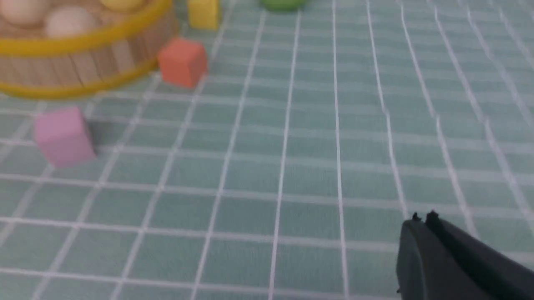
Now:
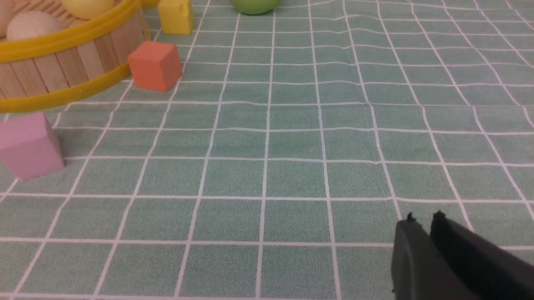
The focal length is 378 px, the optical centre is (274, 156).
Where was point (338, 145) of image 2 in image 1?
[353, 149]
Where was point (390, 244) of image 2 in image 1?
[396, 246]
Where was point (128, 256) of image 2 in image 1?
[153, 244]
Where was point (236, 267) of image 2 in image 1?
[251, 260]
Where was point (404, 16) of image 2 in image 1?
[428, 24]
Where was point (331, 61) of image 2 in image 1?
[351, 65]
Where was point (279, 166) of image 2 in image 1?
[295, 166]
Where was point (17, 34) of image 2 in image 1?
[54, 28]
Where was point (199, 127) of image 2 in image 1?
[221, 125]
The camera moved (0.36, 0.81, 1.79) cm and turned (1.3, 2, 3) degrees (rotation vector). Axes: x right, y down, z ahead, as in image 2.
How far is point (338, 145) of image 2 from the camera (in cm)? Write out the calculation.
Same point in image 1: (353, 149)
Lens distortion: small
Without the rotation = (353, 149) rotated by (-1.3, -2, -3) degrees = (339, 154)
Disparity in y = 154 − 145 = 9 px, too small to triangulate
Estimated depth ≈ 32.8 cm
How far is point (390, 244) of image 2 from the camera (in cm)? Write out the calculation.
Same point in image 1: (396, 246)
Lens distortion: small
Without the rotation = (396, 246) rotated by (-1.3, -2, -3) degrees = (387, 248)
Disparity in y = 248 − 244 = 4 px, too small to triangulate
Estimated depth ≈ 25.5 cm
